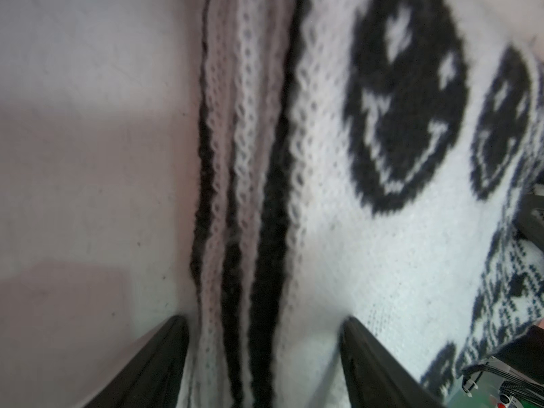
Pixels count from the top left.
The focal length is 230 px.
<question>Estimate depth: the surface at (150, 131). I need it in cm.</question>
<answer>7.4 cm.</answer>
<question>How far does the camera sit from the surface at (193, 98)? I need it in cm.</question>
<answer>7.9 cm.</answer>
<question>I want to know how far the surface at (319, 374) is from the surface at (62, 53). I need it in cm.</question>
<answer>13.1 cm.</answer>
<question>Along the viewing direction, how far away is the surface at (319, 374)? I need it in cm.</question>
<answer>9.3 cm.</answer>
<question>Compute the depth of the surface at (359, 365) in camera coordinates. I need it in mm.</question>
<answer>79 mm.</answer>
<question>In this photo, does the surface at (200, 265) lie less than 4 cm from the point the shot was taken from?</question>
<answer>No.</answer>
